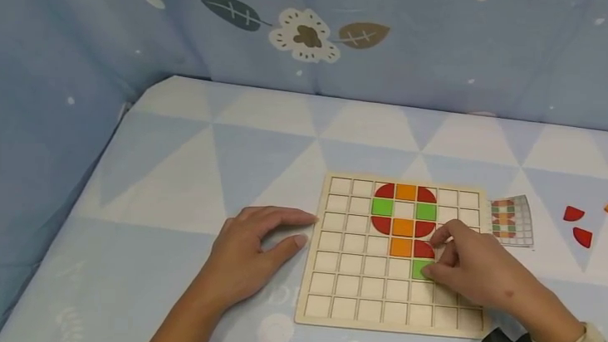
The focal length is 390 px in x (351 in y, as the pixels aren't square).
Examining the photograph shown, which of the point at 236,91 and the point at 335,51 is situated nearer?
the point at 335,51

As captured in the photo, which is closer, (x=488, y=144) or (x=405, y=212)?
(x=405, y=212)

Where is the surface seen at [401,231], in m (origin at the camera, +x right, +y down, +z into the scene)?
(0.121, 0.085, 0.483)

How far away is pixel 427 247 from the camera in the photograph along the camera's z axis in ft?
1.52

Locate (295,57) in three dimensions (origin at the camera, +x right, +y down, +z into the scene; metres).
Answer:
(-0.008, -0.174, 0.583)

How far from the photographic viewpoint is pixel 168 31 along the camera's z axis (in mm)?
608

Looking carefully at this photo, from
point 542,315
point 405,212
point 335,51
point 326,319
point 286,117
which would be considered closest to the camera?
point 542,315

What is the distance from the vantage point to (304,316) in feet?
1.43

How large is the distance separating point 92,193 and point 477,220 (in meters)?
0.49

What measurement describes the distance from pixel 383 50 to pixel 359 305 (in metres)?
0.36

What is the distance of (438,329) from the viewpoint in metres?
0.41

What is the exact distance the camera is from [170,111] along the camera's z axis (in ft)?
2.09

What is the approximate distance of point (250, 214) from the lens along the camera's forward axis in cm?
47.5

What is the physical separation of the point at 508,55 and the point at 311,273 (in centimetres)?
40.0

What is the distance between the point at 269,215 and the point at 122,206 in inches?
7.49

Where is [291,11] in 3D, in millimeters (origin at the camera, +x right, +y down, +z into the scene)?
(-12, -217, 522)

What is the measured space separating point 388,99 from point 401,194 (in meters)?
0.19

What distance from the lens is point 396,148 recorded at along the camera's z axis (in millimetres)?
567

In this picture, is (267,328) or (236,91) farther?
(236,91)

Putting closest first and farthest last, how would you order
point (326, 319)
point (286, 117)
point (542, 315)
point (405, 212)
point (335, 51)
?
point (542, 315)
point (326, 319)
point (405, 212)
point (335, 51)
point (286, 117)

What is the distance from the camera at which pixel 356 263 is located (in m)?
0.47

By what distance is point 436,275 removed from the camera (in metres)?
0.41

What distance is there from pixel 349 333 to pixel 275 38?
0.42m
